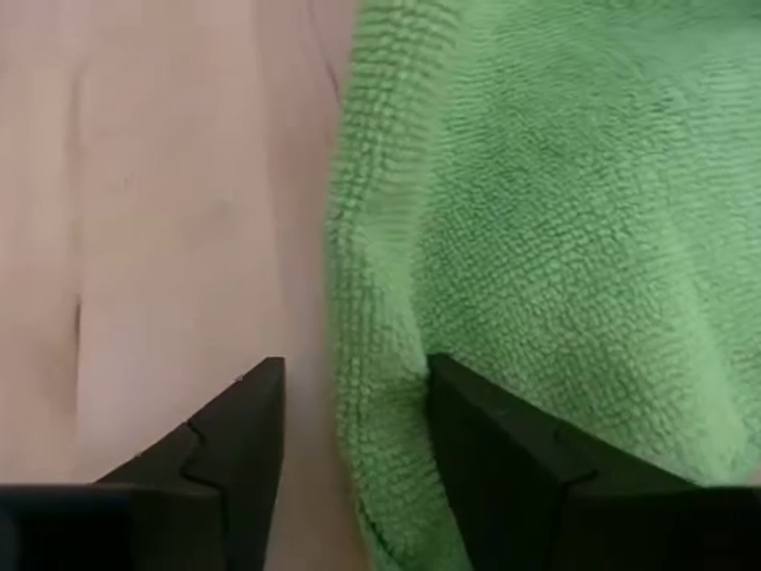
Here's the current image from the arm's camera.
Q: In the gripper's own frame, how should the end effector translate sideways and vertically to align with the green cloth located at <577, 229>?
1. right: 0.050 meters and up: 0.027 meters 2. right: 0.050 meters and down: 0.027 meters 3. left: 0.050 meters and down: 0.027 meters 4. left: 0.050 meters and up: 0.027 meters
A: 1
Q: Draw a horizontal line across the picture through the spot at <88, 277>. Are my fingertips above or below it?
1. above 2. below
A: 2
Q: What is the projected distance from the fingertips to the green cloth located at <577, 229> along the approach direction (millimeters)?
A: 19 millimeters
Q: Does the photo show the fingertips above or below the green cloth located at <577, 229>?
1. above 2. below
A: 2
